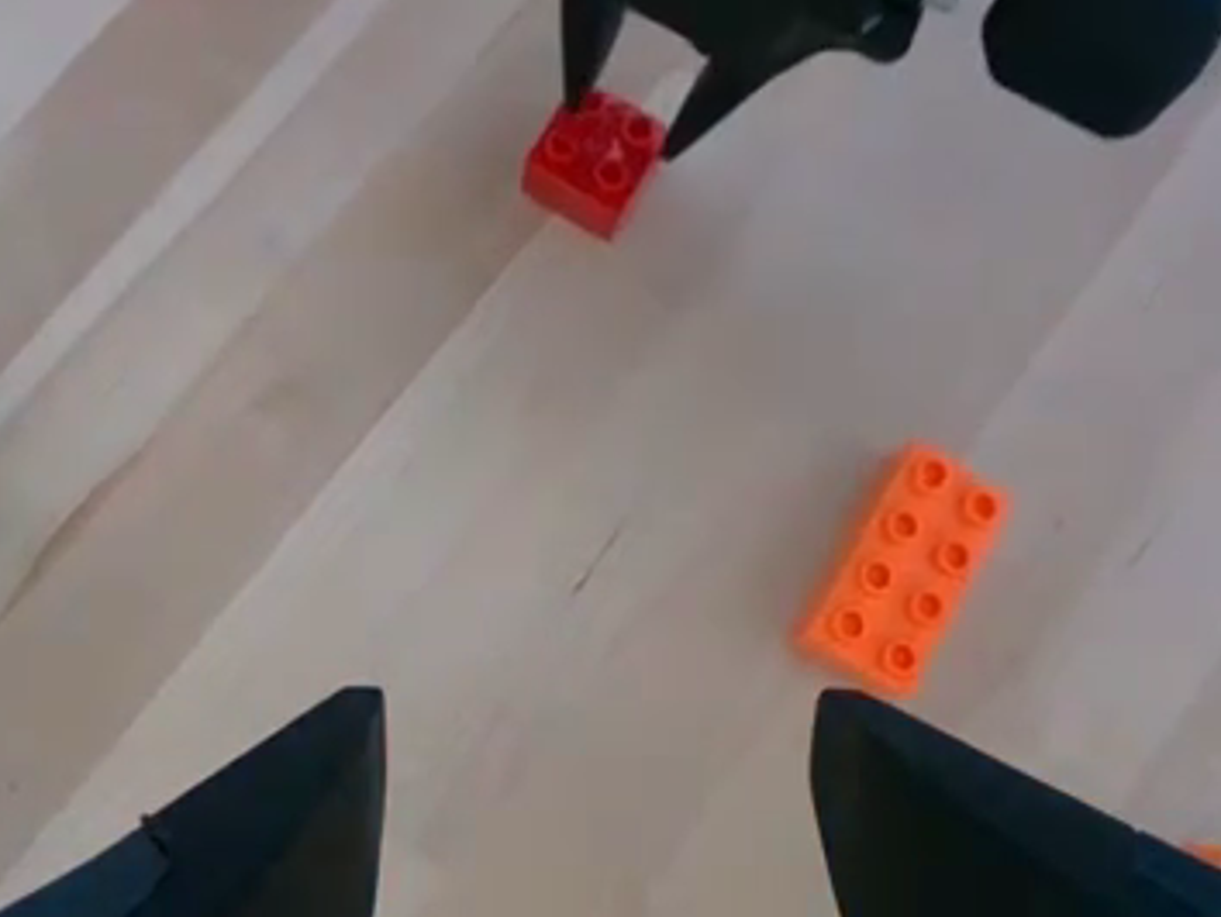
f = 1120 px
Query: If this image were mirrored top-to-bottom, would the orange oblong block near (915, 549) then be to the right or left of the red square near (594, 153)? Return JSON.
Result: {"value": "right"}
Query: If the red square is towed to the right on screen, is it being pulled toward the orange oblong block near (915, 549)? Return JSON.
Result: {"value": "yes"}
